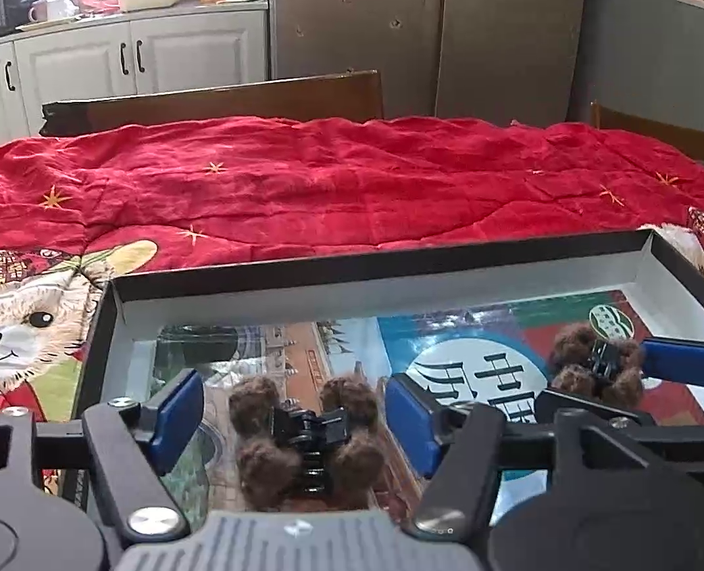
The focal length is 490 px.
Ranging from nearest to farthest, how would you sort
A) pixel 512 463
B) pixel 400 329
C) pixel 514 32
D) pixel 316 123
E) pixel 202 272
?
pixel 512 463 → pixel 202 272 → pixel 400 329 → pixel 316 123 → pixel 514 32

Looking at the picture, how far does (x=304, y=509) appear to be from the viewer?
0.160 meters

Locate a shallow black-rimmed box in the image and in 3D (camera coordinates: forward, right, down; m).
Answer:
(371, 275), at (0.237, 0.009, -0.005)

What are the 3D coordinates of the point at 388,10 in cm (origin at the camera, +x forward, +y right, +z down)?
(112.8, 11.0, -70.8)

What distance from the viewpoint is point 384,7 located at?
112.1 cm

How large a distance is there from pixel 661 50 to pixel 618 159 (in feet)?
2.946

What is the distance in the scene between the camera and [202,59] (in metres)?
1.434

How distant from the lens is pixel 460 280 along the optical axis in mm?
250

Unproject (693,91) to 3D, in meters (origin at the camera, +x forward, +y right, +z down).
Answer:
(0.934, 0.870, -0.463)

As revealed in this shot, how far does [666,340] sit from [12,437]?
0.766 feet

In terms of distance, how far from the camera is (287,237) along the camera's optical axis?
1.019 feet

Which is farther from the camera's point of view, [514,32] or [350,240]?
[514,32]

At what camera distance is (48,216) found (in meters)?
0.307

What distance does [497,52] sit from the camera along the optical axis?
1.234 meters

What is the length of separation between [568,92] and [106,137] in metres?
1.386

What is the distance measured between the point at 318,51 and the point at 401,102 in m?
0.269

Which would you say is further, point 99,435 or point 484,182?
point 484,182

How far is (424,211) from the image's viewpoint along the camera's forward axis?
0.344 m
